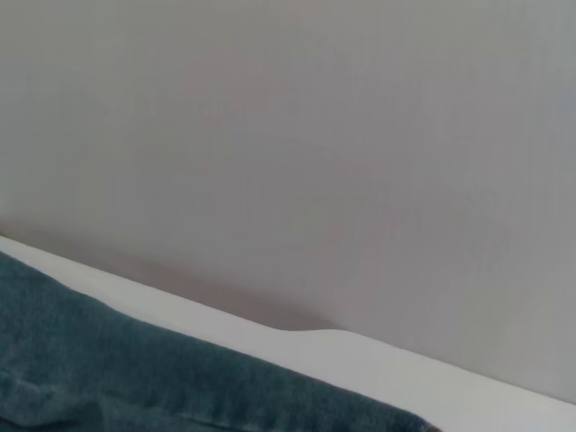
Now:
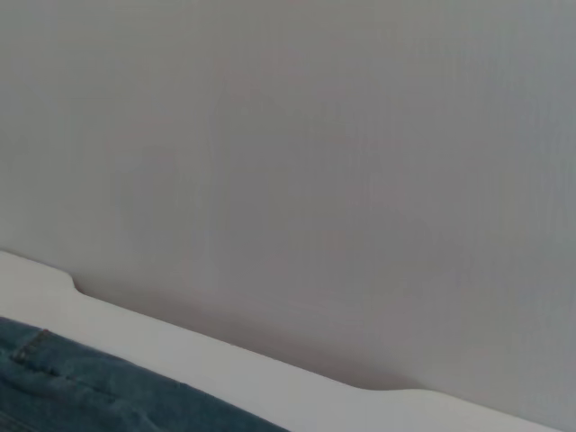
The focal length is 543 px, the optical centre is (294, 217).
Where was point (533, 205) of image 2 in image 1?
[437, 154]
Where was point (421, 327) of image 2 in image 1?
[334, 270]
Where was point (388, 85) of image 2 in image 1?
[302, 26]
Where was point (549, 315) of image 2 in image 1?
[449, 259]
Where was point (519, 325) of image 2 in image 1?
[422, 268]
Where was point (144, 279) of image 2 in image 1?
[61, 220]
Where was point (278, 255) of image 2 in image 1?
[196, 198]
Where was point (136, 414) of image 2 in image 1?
[44, 355]
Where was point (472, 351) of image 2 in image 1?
[379, 293]
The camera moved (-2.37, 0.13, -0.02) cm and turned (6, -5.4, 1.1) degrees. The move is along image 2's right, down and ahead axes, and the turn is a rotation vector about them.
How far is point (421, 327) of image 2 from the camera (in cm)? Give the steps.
In image 1: (334, 270)
Lens distortion: small
With the camera's turn undone = (334, 270) rotated by (-6, 5.4, -1.1) degrees = (389, 328)
Shift in x = 389 - 421 = -32 px
Pixels from centre = 389 - 294 = 95 px
Depth = (focal length × move right - pixels from centre × move ahead) / shift = (543 × (-2.37) - 95 × (-0.02)) / (-32) = (-1286.91 - (-1.9)) / (-32) = -1285.01 / (-32) = 40.2 cm
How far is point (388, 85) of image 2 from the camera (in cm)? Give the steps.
In image 1: (302, 26)
Lens distortion: small
With the camera's turn undone = (302, 26) rotated by (-6, 5.4, -1.1) degrees = (349, 86)
Shift in x = 349 - 388 = -39 px
Pixels from centre = 349 - 294 = 55 px
Depth = (focal length × move right - pixels from centre × move ahead) / shift = (543 × (-2.37) - 55 × (-0.02)) / (-39) = (-1286.91 - (-1.1)) / (-39) = -1285.81 / (-39) = 33.0 cm
